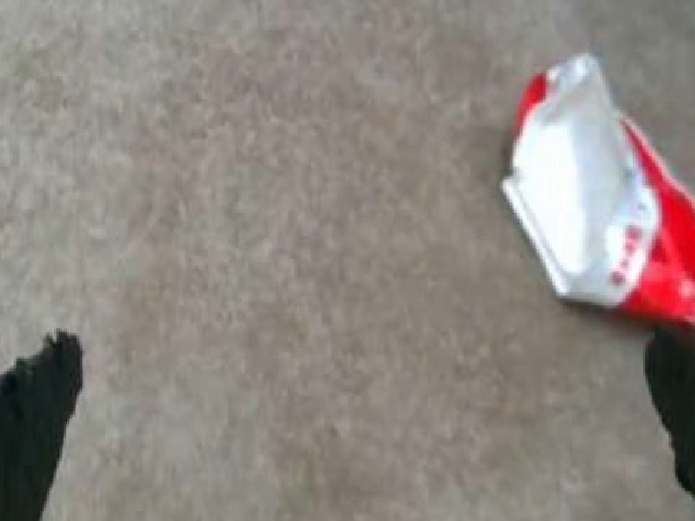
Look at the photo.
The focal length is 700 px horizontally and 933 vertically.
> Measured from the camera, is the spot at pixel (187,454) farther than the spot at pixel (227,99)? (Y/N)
N
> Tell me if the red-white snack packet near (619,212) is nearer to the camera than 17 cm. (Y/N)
N
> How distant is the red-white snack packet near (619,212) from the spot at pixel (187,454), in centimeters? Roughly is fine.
24 cm
